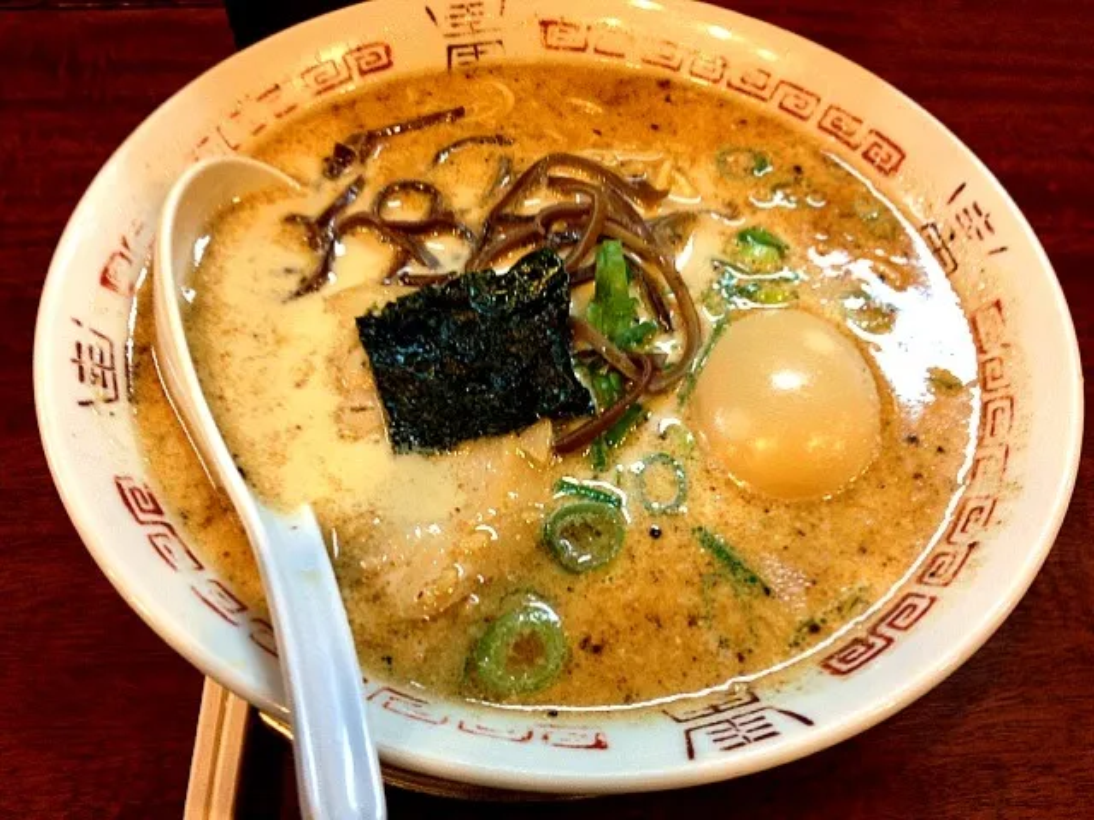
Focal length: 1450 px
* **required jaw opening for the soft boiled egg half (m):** 0.040
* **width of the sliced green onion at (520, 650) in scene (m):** 0.017
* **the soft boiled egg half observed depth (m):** 0.323
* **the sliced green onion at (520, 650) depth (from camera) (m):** 0.298
